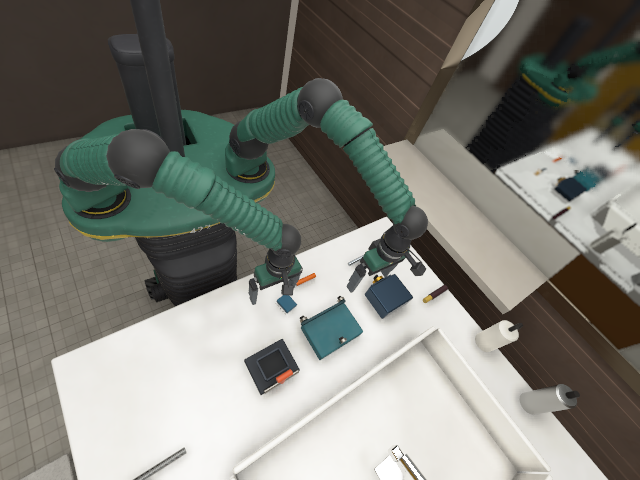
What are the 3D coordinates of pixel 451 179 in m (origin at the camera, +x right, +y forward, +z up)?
(0.659, 1.589, 0.303)

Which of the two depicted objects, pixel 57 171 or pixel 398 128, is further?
pixel 398 128

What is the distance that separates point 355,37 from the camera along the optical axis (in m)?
1.80

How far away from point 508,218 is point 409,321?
70.8 centimetres

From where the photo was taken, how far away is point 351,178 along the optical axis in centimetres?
228.9

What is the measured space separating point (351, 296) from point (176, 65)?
7.328ft

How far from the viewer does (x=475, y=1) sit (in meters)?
1.24

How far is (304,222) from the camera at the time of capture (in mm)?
2351

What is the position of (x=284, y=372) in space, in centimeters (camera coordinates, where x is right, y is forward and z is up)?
(-10.4, 93.3, -39.0)

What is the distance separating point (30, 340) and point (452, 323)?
1.97 metres

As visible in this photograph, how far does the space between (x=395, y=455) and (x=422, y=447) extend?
0.666 ft

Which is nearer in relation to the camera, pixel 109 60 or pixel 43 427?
pixel 43 427

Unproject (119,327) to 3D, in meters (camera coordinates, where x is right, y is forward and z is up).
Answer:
(-1.064, 1.683, -0.464)

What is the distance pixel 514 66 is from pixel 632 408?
1437 millimetres

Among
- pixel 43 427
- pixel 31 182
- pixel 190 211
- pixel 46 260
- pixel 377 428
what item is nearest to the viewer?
pixel 190 211

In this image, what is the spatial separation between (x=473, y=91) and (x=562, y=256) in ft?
2.55

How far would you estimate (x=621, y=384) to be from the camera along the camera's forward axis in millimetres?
1283

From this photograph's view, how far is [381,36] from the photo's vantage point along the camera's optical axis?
1657mm

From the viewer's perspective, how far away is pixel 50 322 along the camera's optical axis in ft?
5.34

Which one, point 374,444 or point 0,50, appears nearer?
point 374,444

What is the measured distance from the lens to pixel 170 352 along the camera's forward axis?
2.997ft

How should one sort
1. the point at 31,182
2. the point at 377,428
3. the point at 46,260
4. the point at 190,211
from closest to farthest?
the point at 190,211
the point at 377,428
the point at 46,260
the point at 31,182

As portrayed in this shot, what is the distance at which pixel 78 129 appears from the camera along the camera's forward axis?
230.6cm
